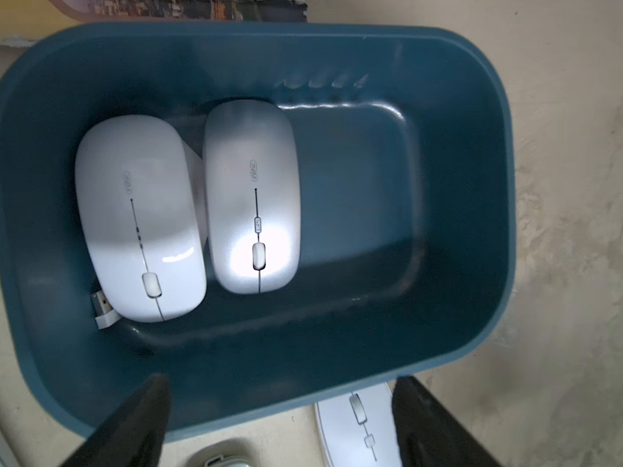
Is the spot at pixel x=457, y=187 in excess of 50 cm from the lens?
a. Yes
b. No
b

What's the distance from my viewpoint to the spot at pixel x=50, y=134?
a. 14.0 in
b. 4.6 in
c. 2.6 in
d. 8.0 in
b

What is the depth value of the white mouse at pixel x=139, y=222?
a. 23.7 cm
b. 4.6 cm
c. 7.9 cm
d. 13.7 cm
d

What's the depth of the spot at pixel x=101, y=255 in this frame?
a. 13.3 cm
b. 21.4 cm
a

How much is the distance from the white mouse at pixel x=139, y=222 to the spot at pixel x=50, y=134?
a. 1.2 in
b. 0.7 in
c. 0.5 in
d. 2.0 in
d

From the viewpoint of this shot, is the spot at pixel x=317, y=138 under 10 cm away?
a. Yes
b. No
b

